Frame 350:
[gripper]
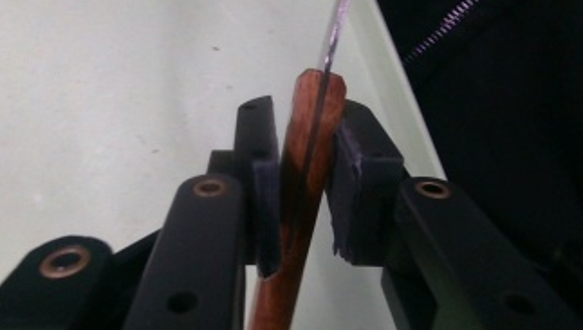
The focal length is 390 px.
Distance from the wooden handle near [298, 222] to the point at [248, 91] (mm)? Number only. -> 93
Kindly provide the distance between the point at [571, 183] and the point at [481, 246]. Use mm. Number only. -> 138
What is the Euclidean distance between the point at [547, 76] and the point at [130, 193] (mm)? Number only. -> 180
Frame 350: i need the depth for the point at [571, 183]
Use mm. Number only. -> 171
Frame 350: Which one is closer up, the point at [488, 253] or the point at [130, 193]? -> point at [488, 253]
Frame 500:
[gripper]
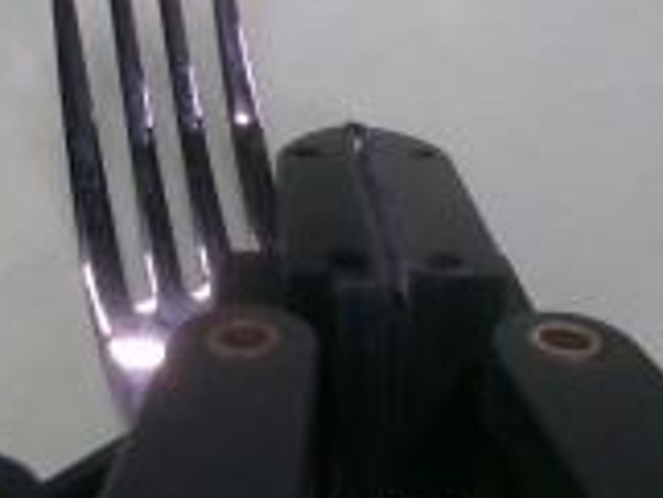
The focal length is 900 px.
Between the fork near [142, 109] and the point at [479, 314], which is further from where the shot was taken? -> fork near [142, 109]
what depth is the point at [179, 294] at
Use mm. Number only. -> 97
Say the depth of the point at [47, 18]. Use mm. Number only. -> 105
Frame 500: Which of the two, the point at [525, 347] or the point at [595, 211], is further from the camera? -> point at [595, 211]
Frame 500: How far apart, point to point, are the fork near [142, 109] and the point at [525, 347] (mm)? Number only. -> 53
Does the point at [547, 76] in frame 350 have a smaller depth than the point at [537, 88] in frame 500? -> No.
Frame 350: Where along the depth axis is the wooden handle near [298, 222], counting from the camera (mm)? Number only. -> 96
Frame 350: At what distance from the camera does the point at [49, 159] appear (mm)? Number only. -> 162
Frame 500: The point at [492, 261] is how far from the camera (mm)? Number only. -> 85
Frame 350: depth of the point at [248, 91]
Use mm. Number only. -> 173
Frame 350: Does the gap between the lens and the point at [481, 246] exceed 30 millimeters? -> Yes.
